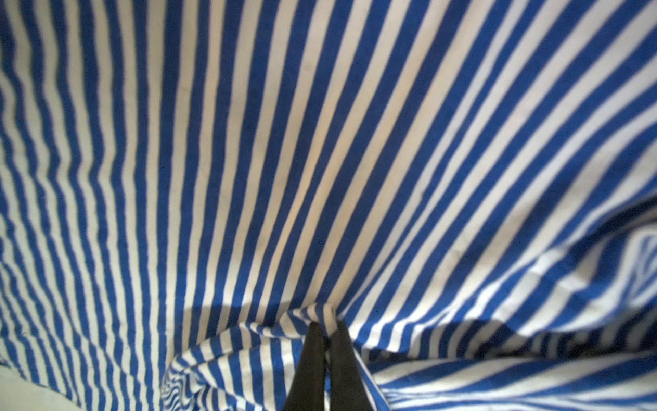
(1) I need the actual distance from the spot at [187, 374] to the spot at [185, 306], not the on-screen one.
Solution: 0.05 metres
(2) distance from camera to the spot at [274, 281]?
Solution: 0.11 metres
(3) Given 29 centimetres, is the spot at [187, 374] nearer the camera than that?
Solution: yes
